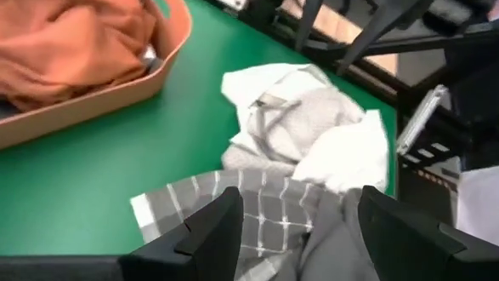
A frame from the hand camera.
end effector to the rust-orange towel at (74, 39) axial:
18 cm.
end effector to the grey checked towel at (282, 198) axial:
21 cm.
Image-frame vertical shift to point the jaws at the rust-orange towel at (74, 39):
Up.
the rust-orange towel at (74, 39) side-to-side offset from the gripper axis:
Left 20 cm.
